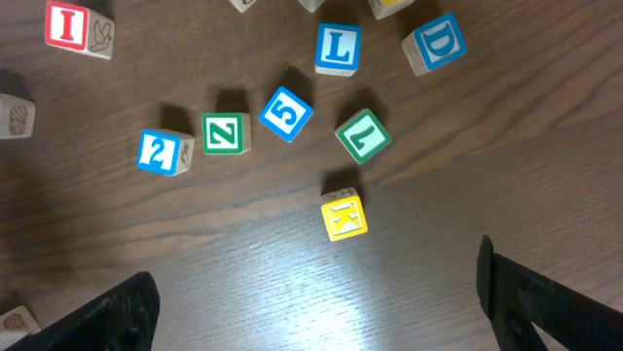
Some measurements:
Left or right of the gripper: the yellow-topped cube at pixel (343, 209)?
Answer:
Right.
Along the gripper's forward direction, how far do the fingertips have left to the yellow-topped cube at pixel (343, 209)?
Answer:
137 mm more.
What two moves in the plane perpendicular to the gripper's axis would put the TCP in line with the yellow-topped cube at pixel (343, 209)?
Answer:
It's 26 mm to the right and 53 mm down.
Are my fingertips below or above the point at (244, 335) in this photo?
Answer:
In the photo, the fingertips are above the point at (244, 335).
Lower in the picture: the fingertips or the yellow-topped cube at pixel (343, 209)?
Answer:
The fingertips are lower in the picture.
